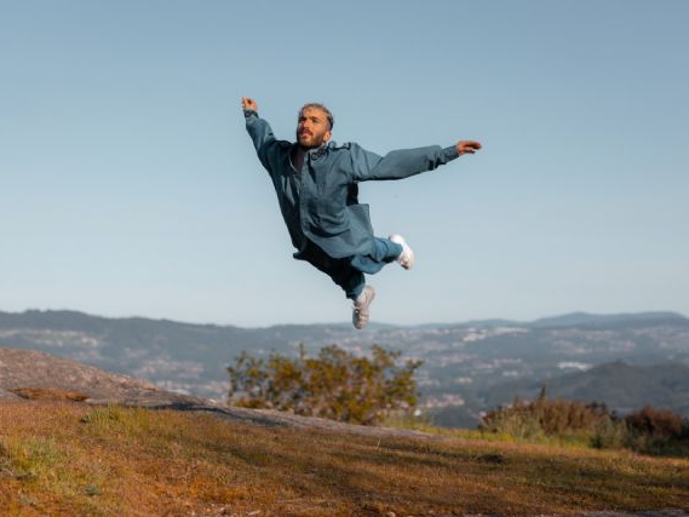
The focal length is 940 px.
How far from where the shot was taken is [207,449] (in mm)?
11387

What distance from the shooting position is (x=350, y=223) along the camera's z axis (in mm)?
10002

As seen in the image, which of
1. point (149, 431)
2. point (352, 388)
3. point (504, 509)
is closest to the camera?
point (504, 509)

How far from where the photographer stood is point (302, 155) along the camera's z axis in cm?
984

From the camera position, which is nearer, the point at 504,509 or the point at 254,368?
the point at 504,509

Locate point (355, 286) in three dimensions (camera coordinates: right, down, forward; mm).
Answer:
(127, 325, 10948)

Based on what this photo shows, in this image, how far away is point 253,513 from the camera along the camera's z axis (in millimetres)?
8631

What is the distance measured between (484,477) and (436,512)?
264cm

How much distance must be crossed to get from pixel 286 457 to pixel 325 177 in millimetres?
3921

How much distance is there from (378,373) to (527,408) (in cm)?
600

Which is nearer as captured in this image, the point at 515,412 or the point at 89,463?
the point at 89,463

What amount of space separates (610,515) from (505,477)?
2.24m

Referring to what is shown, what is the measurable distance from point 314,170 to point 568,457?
8148 mm

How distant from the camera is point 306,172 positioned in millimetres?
9730

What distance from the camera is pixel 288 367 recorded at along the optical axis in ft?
87.7

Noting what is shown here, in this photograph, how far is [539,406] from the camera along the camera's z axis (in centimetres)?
2970

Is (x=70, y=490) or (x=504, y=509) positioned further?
(x=504, y=509)

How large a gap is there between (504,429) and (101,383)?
33.9ft

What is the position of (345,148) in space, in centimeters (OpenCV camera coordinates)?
(1, -114, 972)

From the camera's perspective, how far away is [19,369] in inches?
766

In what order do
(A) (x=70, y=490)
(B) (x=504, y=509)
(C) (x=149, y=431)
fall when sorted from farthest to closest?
(C) (x=149, y=431) → (B) (x=504, y=509) → (A) (x=70, y=490)

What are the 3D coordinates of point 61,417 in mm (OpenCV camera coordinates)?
(-3830, 2144, 12618)

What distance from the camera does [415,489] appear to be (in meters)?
10.4
